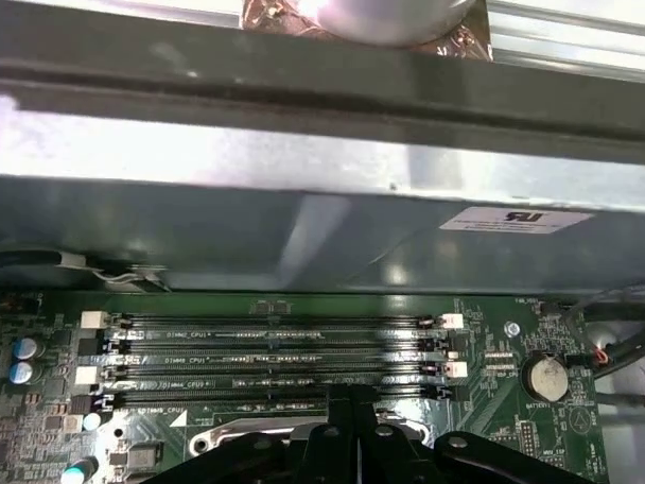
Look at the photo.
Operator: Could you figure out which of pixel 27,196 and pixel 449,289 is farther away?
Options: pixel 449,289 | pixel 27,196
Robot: pixel 449,289
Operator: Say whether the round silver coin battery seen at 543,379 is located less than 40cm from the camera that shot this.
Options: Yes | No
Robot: Yes
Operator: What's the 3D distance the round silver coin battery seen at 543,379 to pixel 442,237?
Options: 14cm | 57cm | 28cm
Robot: 14cm
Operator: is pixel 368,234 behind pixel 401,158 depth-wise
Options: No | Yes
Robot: Yes
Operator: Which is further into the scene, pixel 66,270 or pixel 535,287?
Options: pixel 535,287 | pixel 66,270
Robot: pixel 535,287
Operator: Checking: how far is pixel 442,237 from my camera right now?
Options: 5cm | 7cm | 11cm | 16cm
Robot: 11cm
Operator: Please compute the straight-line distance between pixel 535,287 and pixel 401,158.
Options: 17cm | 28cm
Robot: 17cm
